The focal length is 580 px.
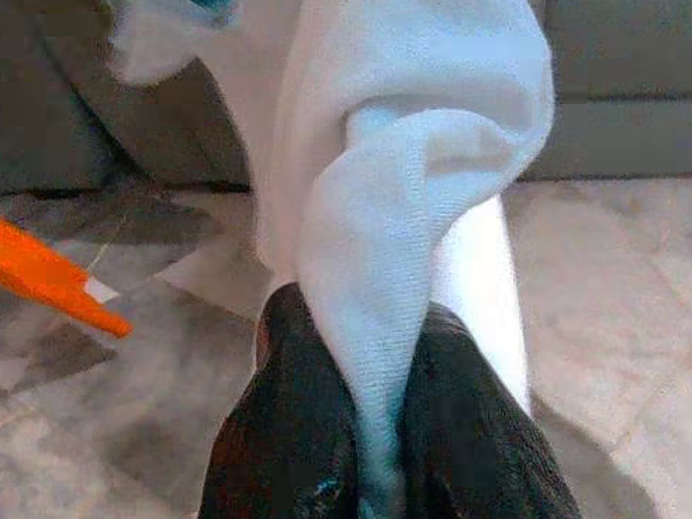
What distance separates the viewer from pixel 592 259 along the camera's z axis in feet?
3.04

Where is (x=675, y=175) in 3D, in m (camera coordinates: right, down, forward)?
(0.541, -0.138, 0.962)

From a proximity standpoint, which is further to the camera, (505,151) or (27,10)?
(27,10)

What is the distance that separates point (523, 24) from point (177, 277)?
96.7cm

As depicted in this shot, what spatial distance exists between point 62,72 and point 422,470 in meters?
1.04

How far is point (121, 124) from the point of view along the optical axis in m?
0.98

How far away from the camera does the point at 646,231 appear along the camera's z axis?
950mm

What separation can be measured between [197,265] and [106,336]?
0.20m

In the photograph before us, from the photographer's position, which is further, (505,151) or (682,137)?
(682,137)

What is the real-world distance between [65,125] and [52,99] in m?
0.06

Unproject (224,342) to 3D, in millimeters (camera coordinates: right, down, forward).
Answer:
(-197, 133, 903)

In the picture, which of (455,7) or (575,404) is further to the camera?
(575,404)

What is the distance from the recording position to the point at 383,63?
0.278ft

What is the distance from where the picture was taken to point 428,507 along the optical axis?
0.06 m

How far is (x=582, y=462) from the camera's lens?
0.74 metres

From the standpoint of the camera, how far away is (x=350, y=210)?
0.226 feet

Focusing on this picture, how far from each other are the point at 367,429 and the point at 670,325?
3.001 feet

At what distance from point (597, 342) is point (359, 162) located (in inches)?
33.93

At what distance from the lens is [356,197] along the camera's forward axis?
0.07 meters

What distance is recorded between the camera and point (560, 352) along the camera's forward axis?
2.747ft

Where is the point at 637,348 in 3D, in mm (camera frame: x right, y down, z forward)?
(418, 128, 829)

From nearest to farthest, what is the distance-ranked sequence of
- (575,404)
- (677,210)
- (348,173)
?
(348,173) → (575,404) → (677,210)

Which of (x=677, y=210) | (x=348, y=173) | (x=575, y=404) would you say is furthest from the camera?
(x=677, y=210)
